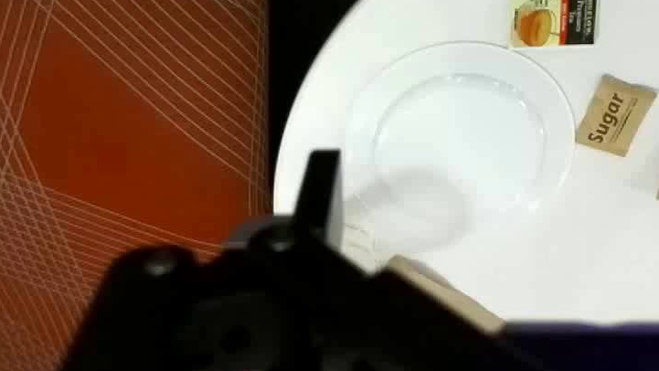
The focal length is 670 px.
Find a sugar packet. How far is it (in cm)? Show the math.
Pixel: (615, 116)
Endpoints: (600, 150), (630, 83)
Apparent span = sqrt((630 - 600)**2 + (150 - 83)**2) = 73 px
Real span ~ 6.0 cm
Depth = focal length * real span / apparent span = 670 * 6.0 / 73 = 55.1 cm
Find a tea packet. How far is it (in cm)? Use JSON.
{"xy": [554, 12], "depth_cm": 49.6}
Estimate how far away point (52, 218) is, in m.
0.880
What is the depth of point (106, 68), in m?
0.794
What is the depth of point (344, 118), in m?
0.530
